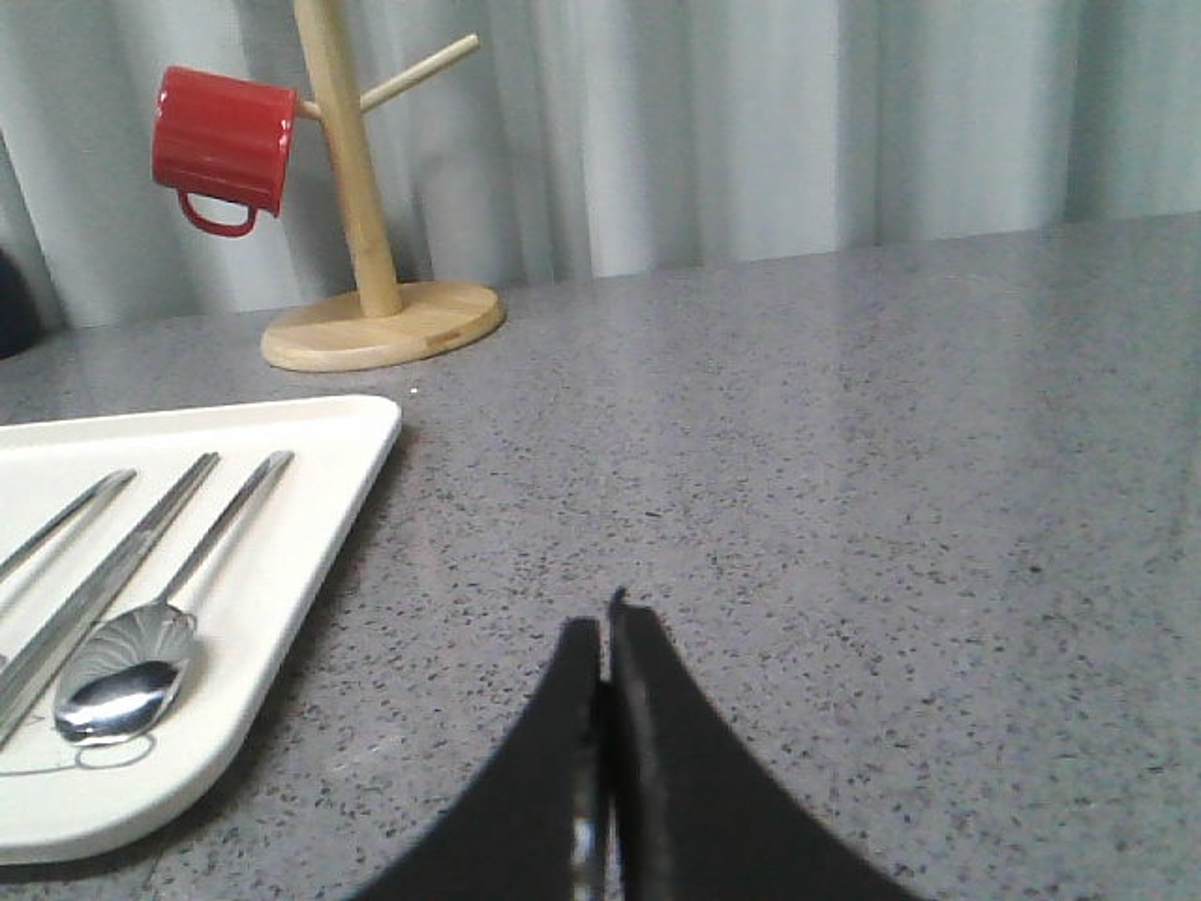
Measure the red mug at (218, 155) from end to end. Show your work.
Real size ≈ 6.4 cm
Edges: (210, 198), (234, 80)
Apparent size = √((234 - 210)² + (198 - 80)²) = 120 px
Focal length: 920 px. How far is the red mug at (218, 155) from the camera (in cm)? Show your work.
Distance = focal length · real size / apparent size = 920 · 6.4 / 120 = 49.1 cm
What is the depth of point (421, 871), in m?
0.07
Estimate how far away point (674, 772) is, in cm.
7.7
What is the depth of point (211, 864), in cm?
21.2
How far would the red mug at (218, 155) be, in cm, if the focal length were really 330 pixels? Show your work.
Distance = focal length · real size / apparent size = 330 · 6.4 / 120 = 17.6 cm
